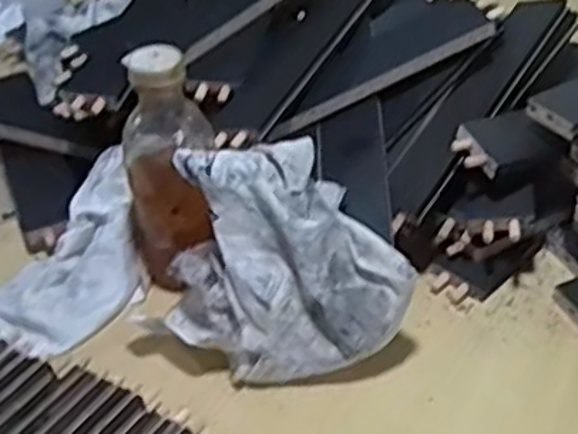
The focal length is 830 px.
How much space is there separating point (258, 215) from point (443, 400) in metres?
0.194

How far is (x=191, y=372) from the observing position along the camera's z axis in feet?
2.139

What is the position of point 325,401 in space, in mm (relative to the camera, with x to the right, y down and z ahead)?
(27, 137, 617)

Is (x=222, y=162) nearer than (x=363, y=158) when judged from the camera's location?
Yes

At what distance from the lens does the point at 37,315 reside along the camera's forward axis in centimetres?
70.0

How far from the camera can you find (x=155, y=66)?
61.6cm

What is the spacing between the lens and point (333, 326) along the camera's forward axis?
0.608 meters

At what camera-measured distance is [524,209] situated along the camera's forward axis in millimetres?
684

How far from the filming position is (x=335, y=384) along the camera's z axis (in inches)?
24.58

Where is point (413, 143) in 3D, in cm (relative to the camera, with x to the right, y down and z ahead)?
(11.1, -6.6, 73.6)

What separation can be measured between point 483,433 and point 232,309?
20.5 centimetres

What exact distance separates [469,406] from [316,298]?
13.8cm

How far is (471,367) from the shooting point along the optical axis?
24.81 inches

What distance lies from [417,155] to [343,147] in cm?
7.0

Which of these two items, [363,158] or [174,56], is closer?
[174,56]

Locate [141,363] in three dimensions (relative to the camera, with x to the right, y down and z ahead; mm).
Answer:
(-115, 115, 666)

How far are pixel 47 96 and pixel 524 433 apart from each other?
23.37 inches

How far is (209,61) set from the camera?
0.784m

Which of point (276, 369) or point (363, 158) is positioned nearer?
point (276, 369)

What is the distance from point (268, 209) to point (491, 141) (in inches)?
7.95

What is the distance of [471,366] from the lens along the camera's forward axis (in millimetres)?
632
